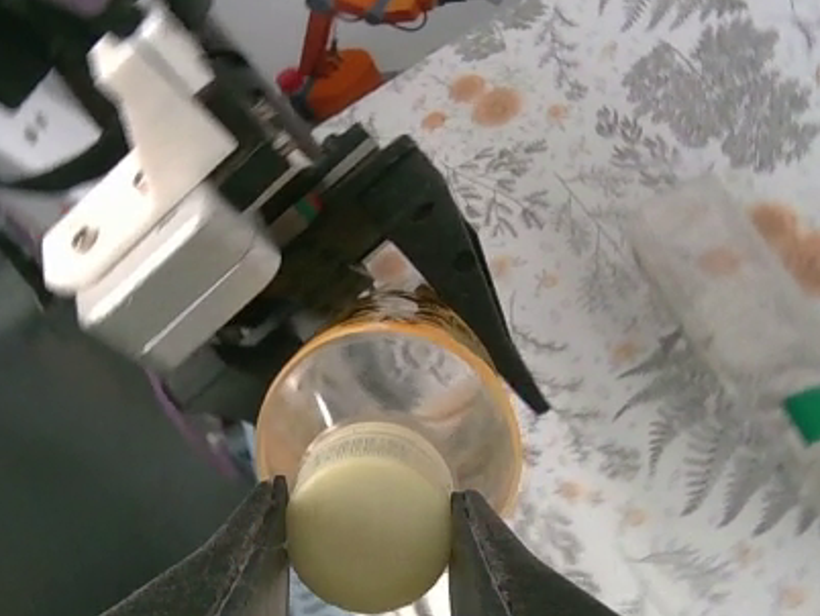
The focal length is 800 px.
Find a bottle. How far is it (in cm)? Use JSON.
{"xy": [739, 304], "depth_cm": 46.8}
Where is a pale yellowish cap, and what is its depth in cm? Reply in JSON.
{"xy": [372, 492], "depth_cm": 13.3}
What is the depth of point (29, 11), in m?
0.232
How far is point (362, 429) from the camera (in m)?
0.143
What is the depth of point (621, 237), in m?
0.544
